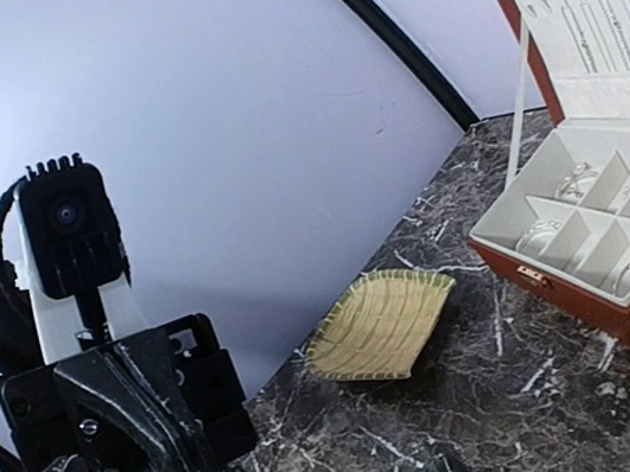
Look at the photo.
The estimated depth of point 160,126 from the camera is 27.4 inches.
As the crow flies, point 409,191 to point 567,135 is 15.8 inches.
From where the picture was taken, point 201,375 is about 7.9 inches away.
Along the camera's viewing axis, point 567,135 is 18.7 inches out.
